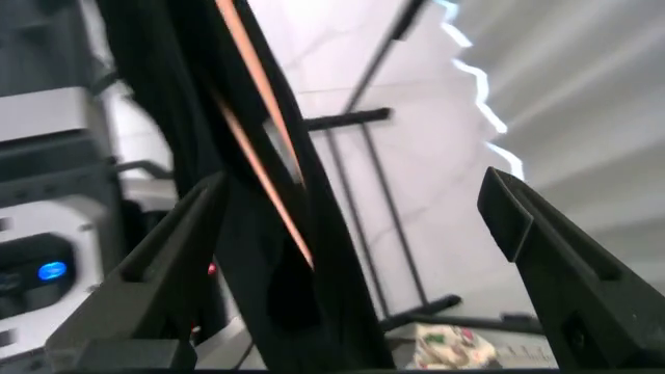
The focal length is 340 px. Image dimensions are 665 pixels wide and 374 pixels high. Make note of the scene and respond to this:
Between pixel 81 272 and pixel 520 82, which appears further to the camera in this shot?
pixel 520 82

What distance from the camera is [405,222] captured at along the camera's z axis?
1.199 metres

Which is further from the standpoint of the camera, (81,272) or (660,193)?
(660,193)

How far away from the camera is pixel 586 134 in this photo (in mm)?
1122

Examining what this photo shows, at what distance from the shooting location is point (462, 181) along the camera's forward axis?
131.0 centimetres

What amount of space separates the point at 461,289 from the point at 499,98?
81.5 cm

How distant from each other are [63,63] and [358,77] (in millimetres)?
1087

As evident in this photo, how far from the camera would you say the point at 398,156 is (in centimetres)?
127.1

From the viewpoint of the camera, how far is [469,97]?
4.732 ft

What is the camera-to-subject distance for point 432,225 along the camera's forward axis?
1222 millimetres

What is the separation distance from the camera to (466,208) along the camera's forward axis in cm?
128.0

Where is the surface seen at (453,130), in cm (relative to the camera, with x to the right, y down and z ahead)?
(50.4, -23.6, 137.1)

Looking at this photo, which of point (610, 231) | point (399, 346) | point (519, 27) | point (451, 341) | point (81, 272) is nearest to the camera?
point (81, 272)

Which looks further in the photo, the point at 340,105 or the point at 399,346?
the point at 340,105

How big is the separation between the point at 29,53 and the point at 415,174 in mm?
1117

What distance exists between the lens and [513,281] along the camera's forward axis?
1.240m

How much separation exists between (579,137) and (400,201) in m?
0.647

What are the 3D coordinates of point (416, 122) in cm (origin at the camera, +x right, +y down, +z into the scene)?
(34.2, -26.3, 133.7)

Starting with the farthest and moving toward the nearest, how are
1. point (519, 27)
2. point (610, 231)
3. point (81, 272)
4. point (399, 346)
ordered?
point (519, 27) → point (610, 231) → point (399, 346) → point (81, 272)

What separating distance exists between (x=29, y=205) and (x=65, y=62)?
0.158 m

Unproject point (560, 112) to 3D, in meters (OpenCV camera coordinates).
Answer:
(0.816, -0.268, 1.178)

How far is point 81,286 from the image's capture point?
12.95 inches

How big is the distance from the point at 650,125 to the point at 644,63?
173 millimetres
